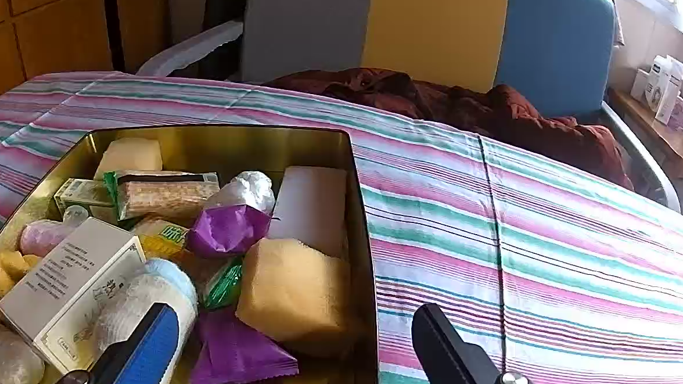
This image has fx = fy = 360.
how far is it the striped cloth at pixel (584,285) to the purple wrapper at pixel (226,230)
A rough figure will do.
Answer:
0.33 m
Does the purple wrapper at pixel (226,230) measure less than 0.014 m from side to side?
Answer:
No
Looking at this photo, what's the depth of the purple wrapper at pixel (226,230)? A rough figure will do.
Answer:
0.22 m
